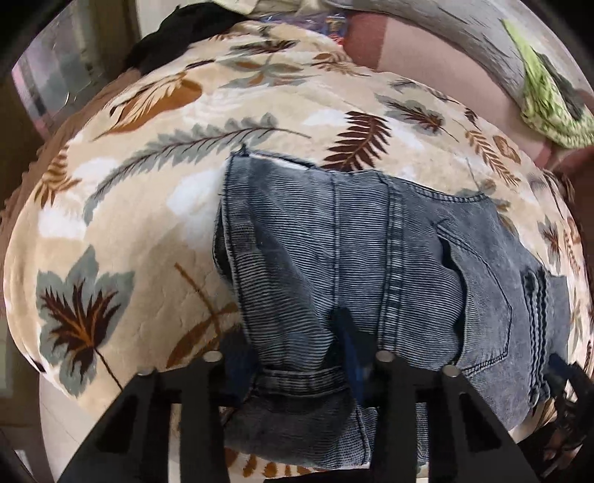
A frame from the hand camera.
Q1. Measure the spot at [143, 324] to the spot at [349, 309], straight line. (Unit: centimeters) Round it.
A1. roughly 13 cm

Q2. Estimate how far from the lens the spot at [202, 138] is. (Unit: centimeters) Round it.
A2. roughly 19 cm

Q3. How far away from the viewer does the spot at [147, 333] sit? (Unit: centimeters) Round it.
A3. roughly 12 cm

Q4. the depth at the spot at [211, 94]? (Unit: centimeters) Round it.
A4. roughly 23 cm

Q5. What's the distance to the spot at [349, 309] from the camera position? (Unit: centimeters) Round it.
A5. roughly 11 cm

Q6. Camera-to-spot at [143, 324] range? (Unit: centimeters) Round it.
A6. roughly 12 cm

